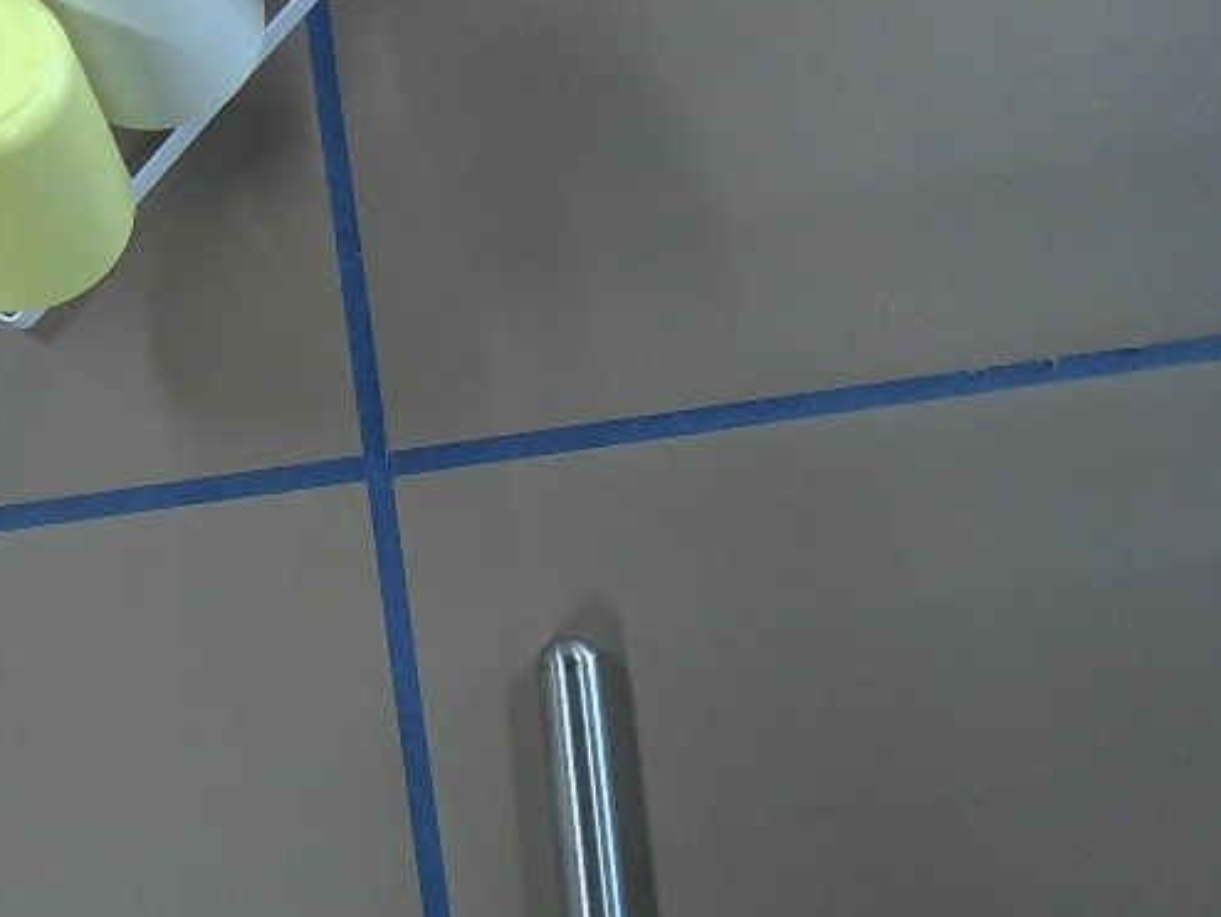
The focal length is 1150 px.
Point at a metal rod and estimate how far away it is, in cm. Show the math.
Location: (574, 678)
Opposite edges: (560, 854), (621, 848)
Span in pixels = √((621 − 560)² + (854 − 848)²) = 61 px
True span ≈ 2.2 cm
Distance = focal length × true span / span in pixels = 1150 × 2.2 / 61 = 41.5 cm
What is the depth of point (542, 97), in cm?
45.6
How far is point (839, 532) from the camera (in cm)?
44.0
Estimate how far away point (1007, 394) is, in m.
0.446
